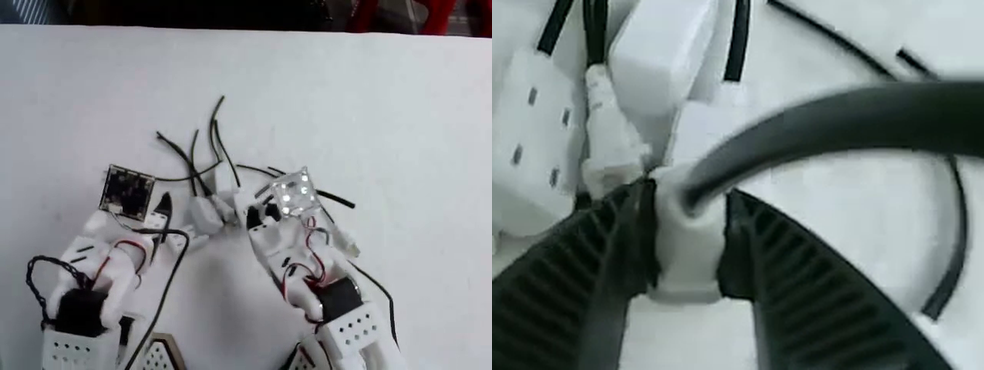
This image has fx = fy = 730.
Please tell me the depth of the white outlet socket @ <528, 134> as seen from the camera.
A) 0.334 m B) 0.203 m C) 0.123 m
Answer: B) 0.203 m
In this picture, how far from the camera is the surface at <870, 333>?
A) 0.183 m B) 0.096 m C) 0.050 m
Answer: B) 0.096 m
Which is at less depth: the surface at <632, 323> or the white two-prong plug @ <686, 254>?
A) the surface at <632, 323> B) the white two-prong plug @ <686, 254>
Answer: B) the white two-prong plug @ <686, 254>
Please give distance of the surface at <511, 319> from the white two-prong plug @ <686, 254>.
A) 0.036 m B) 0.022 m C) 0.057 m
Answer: A) 0.036 m
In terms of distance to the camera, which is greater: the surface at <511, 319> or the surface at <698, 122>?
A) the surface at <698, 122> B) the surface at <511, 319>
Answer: A) the surface at <698, 122>
